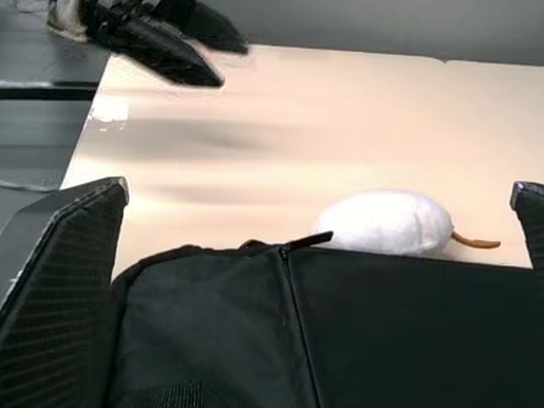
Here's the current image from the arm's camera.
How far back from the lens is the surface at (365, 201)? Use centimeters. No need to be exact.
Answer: 38 centimeters.
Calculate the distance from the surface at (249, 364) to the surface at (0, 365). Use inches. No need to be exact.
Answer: 8 inches.
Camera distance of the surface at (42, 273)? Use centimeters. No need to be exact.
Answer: 7 centimeters.
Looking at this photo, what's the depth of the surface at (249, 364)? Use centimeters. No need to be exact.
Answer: 26 centimeters.
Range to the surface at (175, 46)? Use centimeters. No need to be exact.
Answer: 35 centimeters.
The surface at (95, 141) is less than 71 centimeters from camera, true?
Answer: Yep.
